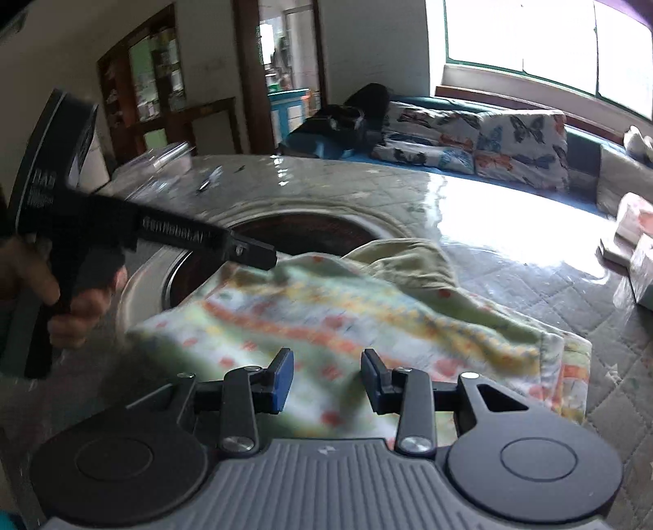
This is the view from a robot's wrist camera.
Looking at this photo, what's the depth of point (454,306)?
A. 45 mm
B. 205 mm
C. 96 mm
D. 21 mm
B
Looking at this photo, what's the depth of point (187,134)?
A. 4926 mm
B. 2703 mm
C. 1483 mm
B
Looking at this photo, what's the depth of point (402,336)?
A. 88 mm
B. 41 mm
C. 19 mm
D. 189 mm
D
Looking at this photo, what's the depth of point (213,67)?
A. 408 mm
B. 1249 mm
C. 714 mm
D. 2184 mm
D
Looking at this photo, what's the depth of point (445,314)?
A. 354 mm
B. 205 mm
B
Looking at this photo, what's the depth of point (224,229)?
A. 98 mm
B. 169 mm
B
